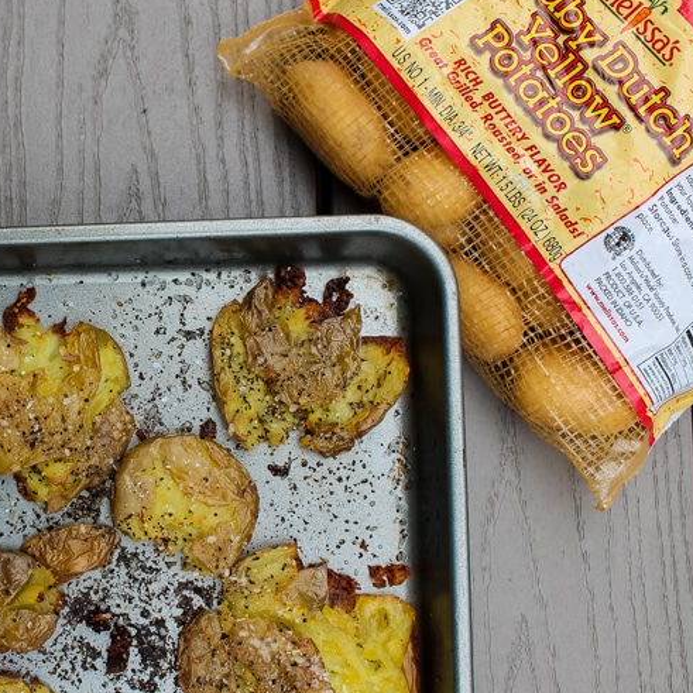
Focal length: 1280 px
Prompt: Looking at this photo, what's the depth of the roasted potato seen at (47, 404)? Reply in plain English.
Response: The depth is 16.1 inches.

